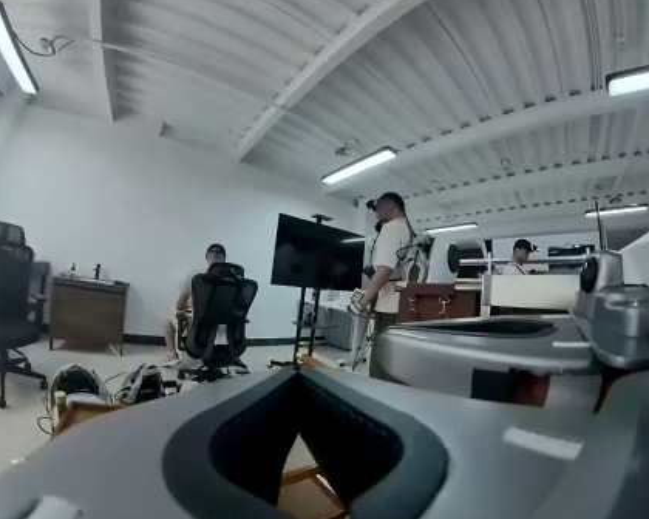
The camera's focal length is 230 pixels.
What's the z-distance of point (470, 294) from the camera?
It's about 0.61 m away.

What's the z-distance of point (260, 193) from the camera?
It's about 3.32 m away.

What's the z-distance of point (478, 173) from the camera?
It's about 3.29 m away.

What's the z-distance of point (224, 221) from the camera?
It's about 2.94 m away.

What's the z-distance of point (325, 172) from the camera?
It's about 3.76 m away.

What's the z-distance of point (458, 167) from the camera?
It's about 3.21 m away.

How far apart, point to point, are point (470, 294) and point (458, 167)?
3.41 m or so.

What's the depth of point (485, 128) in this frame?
The depth is 2.16 m.

